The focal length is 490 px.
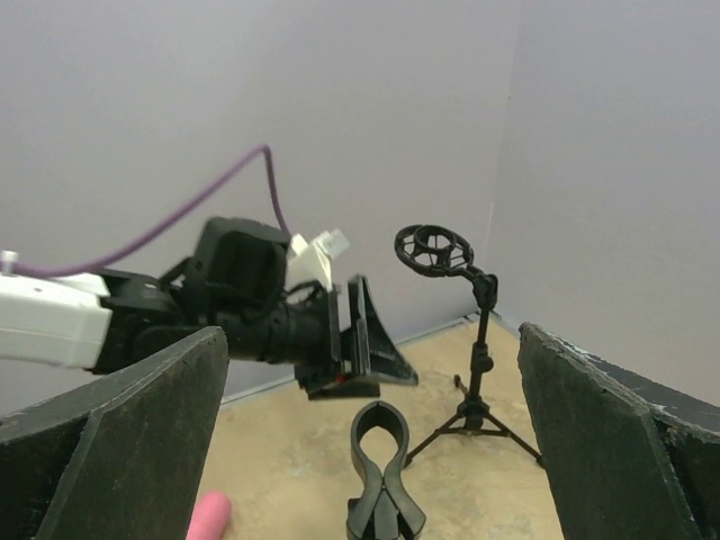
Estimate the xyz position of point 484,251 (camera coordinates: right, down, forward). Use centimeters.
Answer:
(24.0, -3.6, 93.7)

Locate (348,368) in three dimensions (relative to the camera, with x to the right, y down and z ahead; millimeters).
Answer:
(-10, 88, 434)

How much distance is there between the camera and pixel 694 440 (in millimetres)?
69

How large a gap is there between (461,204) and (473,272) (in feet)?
1.107

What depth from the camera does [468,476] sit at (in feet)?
2.003

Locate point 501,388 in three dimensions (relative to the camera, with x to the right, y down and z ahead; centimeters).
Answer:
(22.1, 18.5, 75.3)

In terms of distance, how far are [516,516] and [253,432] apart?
14.19 inches

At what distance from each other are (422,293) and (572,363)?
2.632 ft

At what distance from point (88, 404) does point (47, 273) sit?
0.302 m

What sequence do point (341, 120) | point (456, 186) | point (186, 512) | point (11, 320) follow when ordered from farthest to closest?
point (456, 186) > point (341, 120) > point (11, 320) > point (186, 512)

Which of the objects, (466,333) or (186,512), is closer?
(186,512)

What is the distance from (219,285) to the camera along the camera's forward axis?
1.258 ft

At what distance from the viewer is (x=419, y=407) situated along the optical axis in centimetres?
71.9

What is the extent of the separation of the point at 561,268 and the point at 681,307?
196 millimetres

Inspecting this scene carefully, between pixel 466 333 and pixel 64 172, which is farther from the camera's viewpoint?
pixel 466 333

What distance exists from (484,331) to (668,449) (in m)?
0.505

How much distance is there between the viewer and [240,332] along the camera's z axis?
0.405 meters

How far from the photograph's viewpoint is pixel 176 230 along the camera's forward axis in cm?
65.1

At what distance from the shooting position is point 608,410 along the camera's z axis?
0.092 metres

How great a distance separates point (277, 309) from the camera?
0.432m

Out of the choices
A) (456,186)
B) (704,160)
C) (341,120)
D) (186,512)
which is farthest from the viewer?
(456,186)

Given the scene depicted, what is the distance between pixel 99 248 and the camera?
2.027 feet

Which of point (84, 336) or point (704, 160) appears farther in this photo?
point (704, 160)
